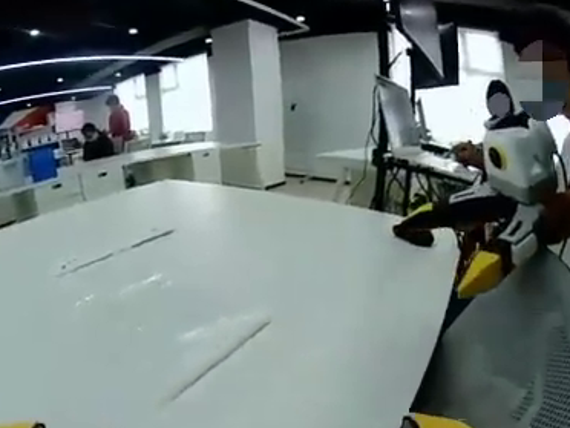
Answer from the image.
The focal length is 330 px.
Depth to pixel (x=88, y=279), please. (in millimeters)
Its depth is about 484 millimeters.
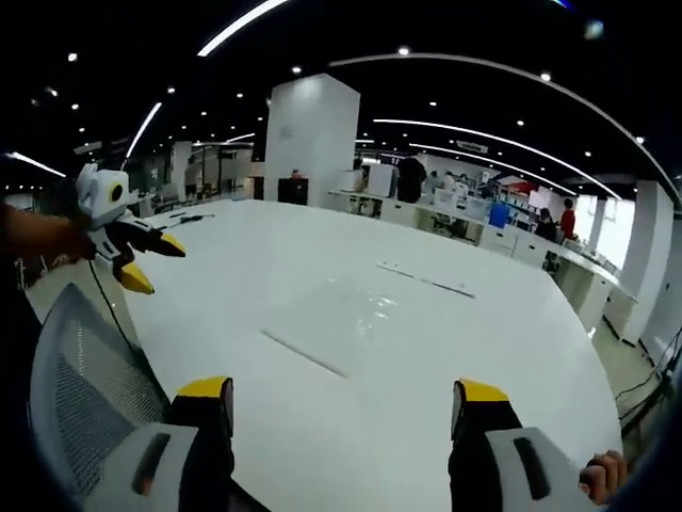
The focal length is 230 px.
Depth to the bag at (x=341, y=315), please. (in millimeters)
Its depth is about 412 millimeters.
